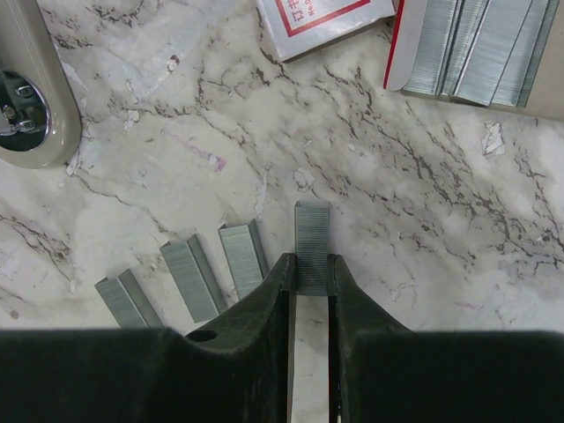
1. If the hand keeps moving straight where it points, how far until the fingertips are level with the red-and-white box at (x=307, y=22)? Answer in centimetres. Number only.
3.8
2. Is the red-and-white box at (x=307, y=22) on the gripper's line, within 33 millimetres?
no
